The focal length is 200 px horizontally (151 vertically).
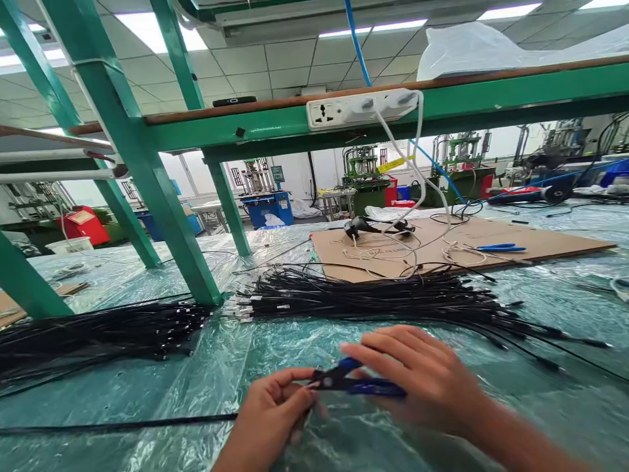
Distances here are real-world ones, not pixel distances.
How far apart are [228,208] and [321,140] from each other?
0.423m

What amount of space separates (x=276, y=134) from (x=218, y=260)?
2.228 ft

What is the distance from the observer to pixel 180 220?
394mm

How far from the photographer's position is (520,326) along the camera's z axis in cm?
36.8

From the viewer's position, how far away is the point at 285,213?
365.6 centimetres

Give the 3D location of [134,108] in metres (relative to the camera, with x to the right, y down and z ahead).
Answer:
(-0.289, -0.273, 0.305)

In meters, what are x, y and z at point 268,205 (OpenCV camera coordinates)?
(-0.859, -0.751, 3.737)

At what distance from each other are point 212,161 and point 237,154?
0.091 m

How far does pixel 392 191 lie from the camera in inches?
146.93

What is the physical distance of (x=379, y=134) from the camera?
1.920 feet

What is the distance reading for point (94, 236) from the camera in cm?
508.1

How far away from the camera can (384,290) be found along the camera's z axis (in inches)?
18.79

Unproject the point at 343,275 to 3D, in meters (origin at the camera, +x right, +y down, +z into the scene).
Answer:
(0.076, 0.144, 0.566)

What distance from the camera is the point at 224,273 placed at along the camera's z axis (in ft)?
2.239

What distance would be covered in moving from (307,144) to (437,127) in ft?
1.064

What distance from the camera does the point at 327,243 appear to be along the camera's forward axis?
85.0 cm
